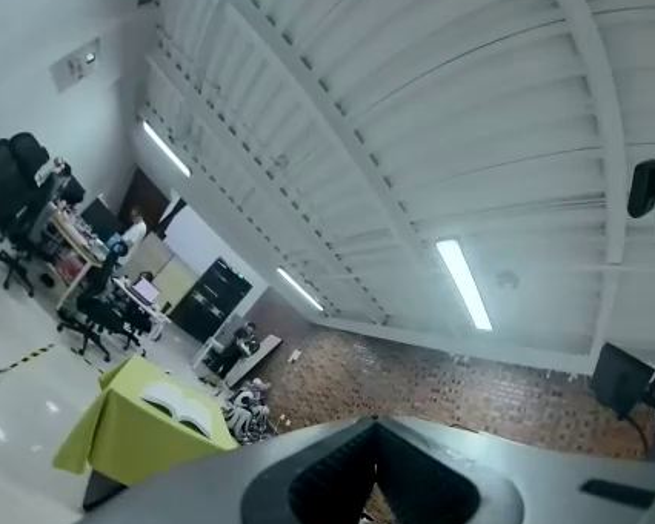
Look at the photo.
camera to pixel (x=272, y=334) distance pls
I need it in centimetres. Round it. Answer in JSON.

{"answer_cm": 666}

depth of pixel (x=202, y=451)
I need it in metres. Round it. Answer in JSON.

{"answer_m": 0.75}

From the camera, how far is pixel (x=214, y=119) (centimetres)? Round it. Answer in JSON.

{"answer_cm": 276}

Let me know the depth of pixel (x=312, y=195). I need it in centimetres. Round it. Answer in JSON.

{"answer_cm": 287}

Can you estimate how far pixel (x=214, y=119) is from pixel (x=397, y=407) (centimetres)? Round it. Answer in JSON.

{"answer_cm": 438}

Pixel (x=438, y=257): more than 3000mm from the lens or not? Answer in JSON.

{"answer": false}

